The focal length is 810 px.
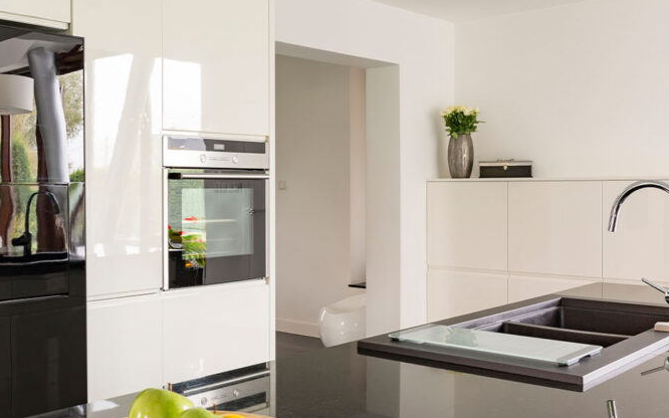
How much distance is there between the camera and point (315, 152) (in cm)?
667

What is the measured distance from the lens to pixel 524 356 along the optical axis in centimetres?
167

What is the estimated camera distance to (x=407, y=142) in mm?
5661

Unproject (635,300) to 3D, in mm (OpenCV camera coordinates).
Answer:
(919, 282, 2553)

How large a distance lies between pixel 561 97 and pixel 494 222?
996 millimetres

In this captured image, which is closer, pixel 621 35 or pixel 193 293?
pixel 193 293

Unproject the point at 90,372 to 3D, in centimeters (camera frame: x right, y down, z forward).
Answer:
(-90, 61, 295)

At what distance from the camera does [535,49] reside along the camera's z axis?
5.72 meters

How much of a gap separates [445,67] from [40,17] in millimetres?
3768

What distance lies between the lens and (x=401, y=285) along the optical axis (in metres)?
5.64

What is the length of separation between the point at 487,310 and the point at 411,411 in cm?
99

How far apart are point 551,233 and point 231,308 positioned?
7.89ft

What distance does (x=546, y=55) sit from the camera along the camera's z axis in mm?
5676

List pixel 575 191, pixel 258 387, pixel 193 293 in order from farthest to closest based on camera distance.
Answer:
1. pixel 575 191
2. pixel 193 293
3. pixel 258 387

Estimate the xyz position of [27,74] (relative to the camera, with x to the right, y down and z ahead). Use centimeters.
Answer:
(-104, -45, 268)

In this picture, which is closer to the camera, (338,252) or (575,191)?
(575,191)

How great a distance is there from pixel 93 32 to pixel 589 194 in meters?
3.17

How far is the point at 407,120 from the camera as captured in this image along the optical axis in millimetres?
5659

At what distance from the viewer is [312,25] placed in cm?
483

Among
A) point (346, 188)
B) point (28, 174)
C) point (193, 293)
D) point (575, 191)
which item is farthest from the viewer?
point (346, 188)

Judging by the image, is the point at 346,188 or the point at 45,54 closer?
the point at 45,54

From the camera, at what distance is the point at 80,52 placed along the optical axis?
2.87m

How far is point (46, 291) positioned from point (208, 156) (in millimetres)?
951
